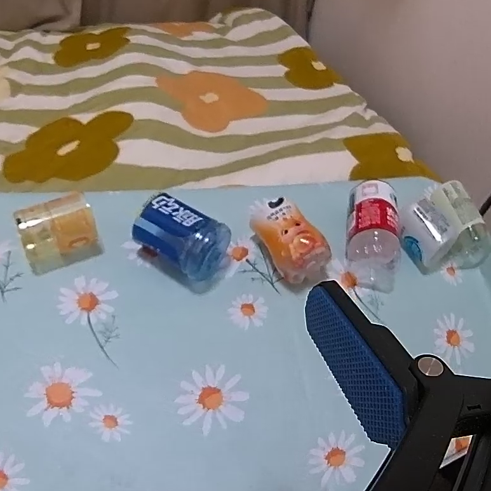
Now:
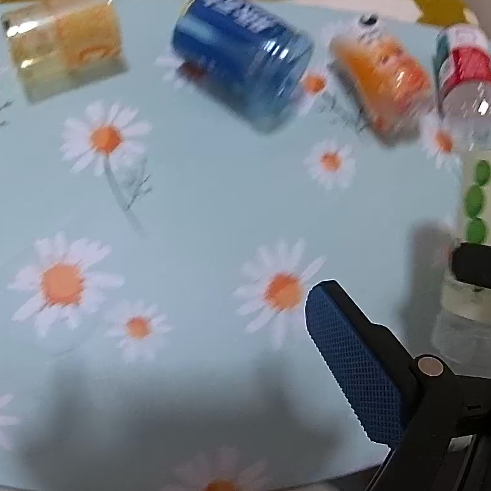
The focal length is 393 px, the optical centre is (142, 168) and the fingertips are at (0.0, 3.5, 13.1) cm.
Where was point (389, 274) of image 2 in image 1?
[290, 383]
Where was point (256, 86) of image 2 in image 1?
[188, 263]
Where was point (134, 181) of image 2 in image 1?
[107, 330]
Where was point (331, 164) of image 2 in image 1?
[248, 311]
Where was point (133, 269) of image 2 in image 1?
[108, 385]
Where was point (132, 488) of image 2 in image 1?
out of view
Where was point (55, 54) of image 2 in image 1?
[52, 240]
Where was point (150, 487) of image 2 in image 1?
out of view
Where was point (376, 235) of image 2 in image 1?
[281, 357]
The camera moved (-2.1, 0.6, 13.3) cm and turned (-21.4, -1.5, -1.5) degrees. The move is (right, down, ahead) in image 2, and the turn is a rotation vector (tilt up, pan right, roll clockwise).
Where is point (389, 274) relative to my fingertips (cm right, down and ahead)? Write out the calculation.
Same point in image 1: (290, 383)
Lens distortion: too large to triangulate
Estimated depth ≈ 21.9 cm
Right of the camera ≈ 16.5 cm
Down from the camera ≈ 7.1 cm
From the fingertips = (right, down, depth) − fingertips = (16.5, 7.1, 21.9) − (0.0, 3.5, 13.1) = (16.5, 3.6, 8.8) cm
Between the fingers? no
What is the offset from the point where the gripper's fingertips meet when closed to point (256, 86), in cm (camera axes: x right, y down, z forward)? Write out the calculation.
Same point in image 1: (188, 263)
Lens distortion: too large to triangulate
Estimated depth ≈ 24.4 cm
Right of the camera ≈ 7.4 cm
Down from the camera ≈ -5.4 cm
From the fingertips = (right, down, depth) − fingertips = (7.4, -5.4, 24.4) − (0.0, 3.5, 13.1) = (7.4, -8.9, 11.3) cm
Between the fingers? no
